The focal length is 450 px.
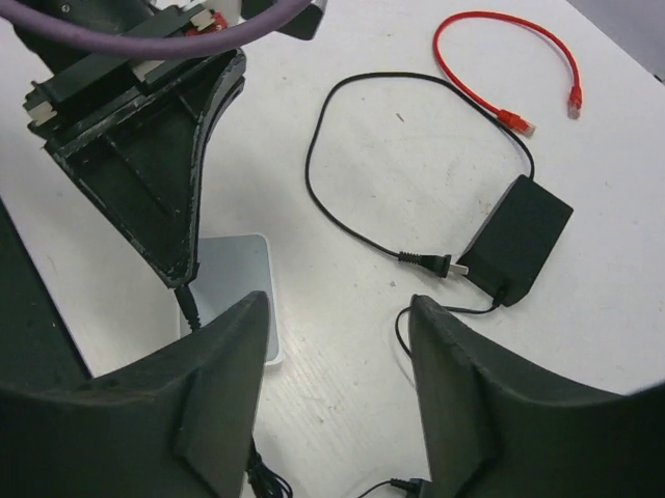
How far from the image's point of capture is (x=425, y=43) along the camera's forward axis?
0.52 metres

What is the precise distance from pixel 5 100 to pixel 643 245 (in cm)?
60.9

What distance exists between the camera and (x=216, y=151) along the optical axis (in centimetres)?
40.7

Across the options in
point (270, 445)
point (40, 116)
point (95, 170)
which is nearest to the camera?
point (40, 116)

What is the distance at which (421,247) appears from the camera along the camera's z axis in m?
0.39

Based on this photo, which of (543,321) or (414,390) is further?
(543,321)

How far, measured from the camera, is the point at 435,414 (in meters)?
0.11

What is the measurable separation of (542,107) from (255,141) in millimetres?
328

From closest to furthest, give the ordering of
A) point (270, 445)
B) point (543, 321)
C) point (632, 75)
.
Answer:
point (270, 445)
point (543, 321)
point (632, 75)

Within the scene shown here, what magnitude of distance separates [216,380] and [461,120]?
443mm

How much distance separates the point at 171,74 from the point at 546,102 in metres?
0.45

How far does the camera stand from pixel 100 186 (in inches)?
8.41

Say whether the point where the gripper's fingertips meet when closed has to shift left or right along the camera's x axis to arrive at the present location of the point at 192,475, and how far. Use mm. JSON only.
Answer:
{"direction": "left", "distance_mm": 26}

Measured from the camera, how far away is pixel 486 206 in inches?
16.73

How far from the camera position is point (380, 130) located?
448 millimetres

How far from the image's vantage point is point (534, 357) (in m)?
0.36

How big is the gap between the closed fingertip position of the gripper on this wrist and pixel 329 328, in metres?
0.20

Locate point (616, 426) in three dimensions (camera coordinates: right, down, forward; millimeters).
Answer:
(28, 17, 43)

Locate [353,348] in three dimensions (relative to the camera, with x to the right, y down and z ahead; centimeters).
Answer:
(1.6, 7.6, 34.4)

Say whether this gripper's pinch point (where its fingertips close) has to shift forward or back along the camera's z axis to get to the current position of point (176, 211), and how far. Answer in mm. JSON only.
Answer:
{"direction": "forward", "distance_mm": 75}

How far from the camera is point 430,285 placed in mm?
378

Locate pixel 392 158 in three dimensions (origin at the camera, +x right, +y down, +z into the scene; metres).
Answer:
(0.058, -0.088, 0.434)

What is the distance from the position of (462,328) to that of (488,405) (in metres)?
0.04

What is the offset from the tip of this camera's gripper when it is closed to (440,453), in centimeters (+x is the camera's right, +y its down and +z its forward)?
(2.3, 3.0, -4.6)

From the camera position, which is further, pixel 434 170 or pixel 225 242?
pixel 434 170

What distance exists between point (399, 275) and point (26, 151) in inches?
12.88

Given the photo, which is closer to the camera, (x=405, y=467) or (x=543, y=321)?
(x=405, y=467)
